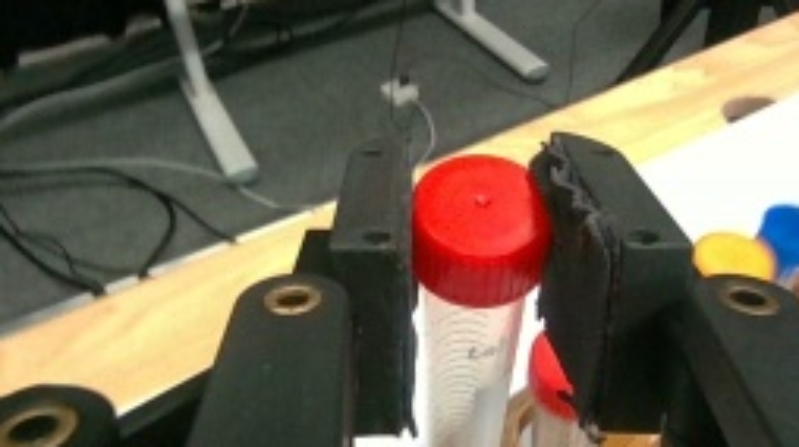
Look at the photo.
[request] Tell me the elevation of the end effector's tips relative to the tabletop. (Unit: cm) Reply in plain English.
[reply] The drop is 19 centimetres.
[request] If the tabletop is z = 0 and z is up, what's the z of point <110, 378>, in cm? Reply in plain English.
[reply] It's 0 centimetres up.
